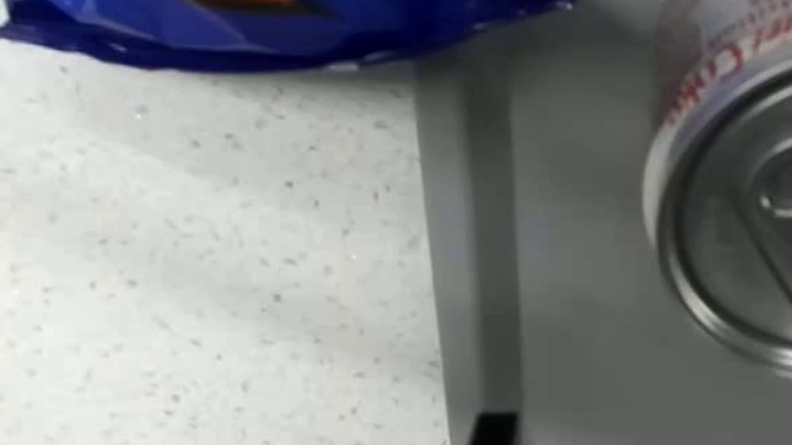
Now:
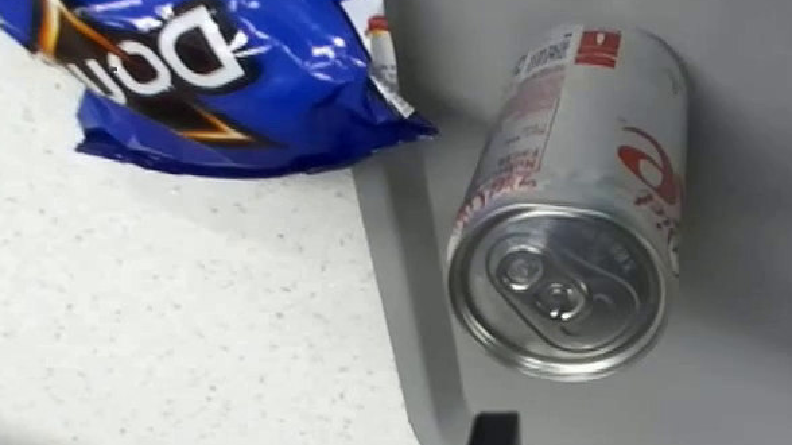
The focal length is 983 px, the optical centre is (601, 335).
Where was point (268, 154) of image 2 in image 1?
[307, 28]
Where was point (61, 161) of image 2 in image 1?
out of view
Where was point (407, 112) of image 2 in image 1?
out of view
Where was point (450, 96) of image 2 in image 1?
out of view
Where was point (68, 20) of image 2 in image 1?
out of view
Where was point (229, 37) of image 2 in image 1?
out of view
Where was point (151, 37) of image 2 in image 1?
out of view
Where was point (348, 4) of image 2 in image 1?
out of view
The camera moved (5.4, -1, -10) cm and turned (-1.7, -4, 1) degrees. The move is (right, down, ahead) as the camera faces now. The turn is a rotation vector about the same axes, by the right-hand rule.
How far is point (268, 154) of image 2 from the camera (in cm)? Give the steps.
Match in image 1: (307, 28)
Lens distortion: small
Corrected for the turn = (307, 28) rotated by (1.7, 4, -1) degrees = (372, 6)
Shift in y = 6 - 154 = -148 px
Pixels from centre = 6 - 335 = -329 px
Depth = (focal length * move down - pixels from centre * move ahead) / shift = (983 * (-1) - (-329) * (-10)) / (-148) = (-983 - 3290) / (-148) = -4273 / (-148) = 28.9 cm
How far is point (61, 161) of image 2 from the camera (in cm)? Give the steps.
Match in image 1: out of view, so can't triangulate
Depth ~ 35.2 cm
